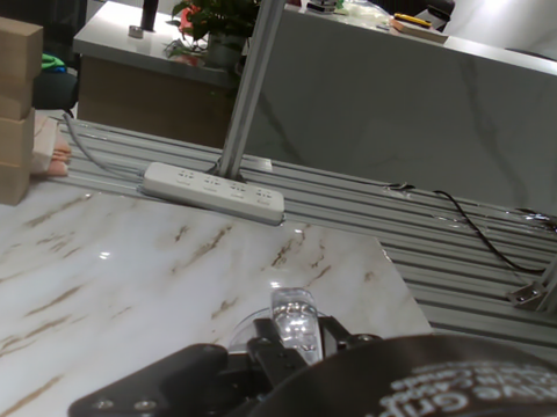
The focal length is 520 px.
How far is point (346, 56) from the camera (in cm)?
184.2
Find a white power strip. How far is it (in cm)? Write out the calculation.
Location: (196, 189)
Edge pixels: (143, 176), (283, 209)
Span in the image = sqrt((283 - 143)**2 + (209 - 176)**2) = 144 px
Real span ~ 22.1 cm
Distance = focal length * real span / span in the image = 520 * 22.1 / 144 = 79.8 cm
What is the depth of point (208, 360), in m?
0.134
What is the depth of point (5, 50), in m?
0.599
